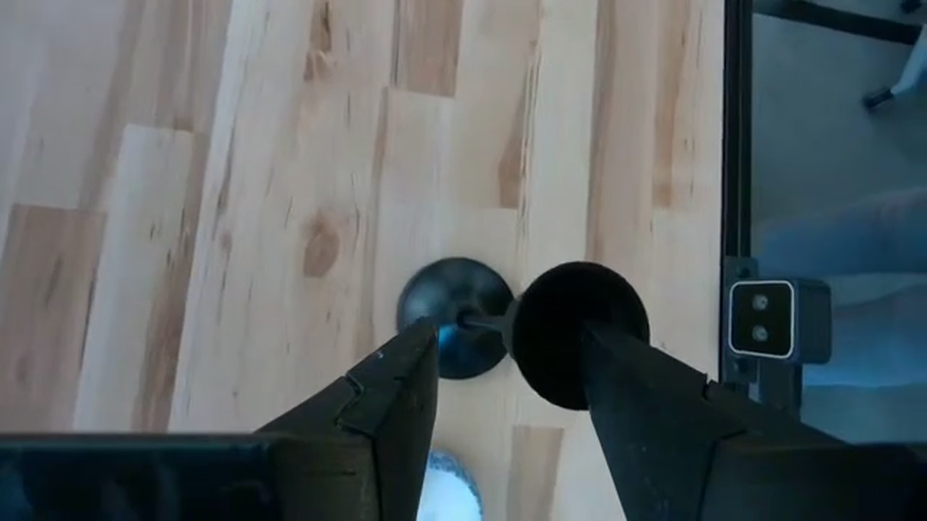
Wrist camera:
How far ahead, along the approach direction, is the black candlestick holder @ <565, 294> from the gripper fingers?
Approx. 0.6 centimetres.
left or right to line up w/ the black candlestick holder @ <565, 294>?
Right!
